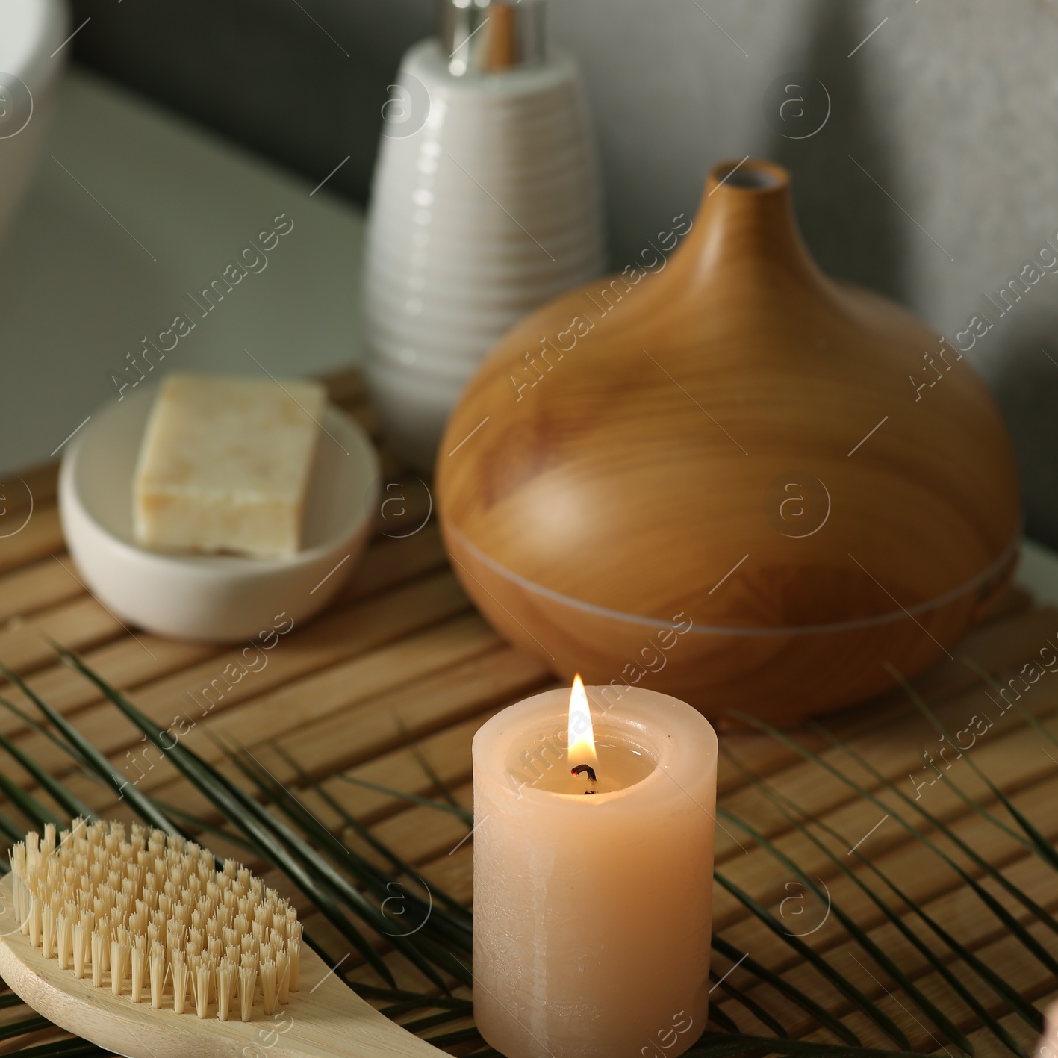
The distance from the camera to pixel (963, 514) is 0.792m.
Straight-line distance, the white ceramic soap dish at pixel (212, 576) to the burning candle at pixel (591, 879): 0.209m.
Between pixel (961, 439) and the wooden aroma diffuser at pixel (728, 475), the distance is 0.069m.
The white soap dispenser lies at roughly 0.887m from the camera.
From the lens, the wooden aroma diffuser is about 0.772m away.
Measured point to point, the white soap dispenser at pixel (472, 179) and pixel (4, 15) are 0.222m apart.
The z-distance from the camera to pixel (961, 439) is 0.796m.
